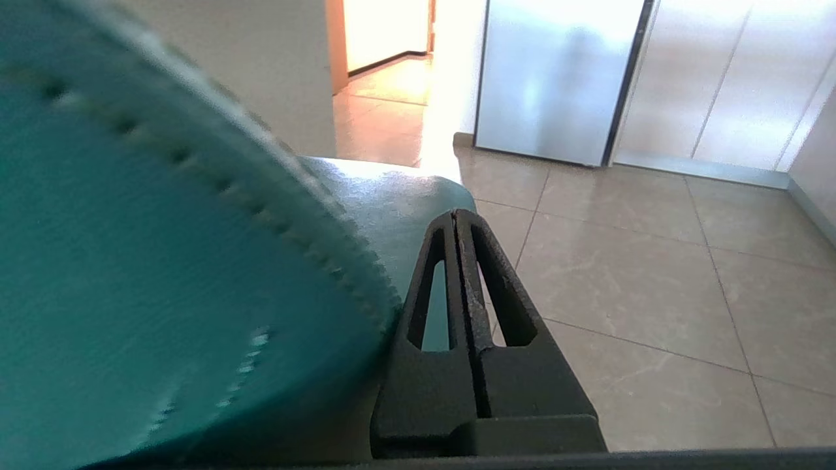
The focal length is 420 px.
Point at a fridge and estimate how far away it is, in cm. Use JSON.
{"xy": [562, 44], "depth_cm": 179.9}
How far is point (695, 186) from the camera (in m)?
1.899
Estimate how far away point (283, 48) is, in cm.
76.2
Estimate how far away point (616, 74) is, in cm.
176.7
